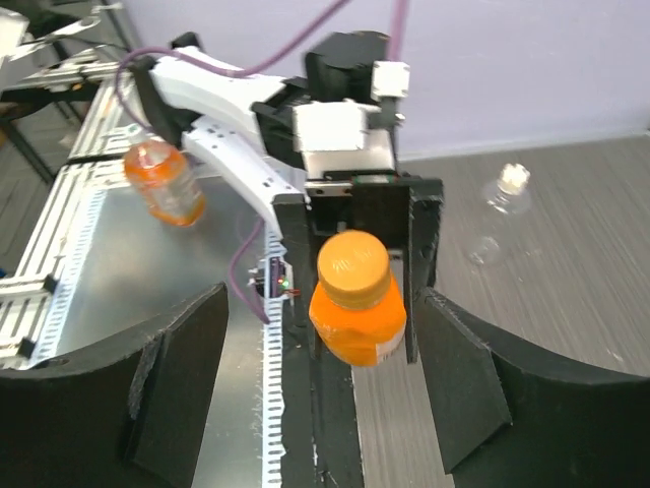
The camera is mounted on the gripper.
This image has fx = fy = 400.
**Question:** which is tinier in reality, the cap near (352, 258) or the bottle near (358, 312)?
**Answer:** The cap

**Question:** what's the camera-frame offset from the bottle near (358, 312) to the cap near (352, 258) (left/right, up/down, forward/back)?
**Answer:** Left 0 cm, then up 3 cm, then back 1 cm

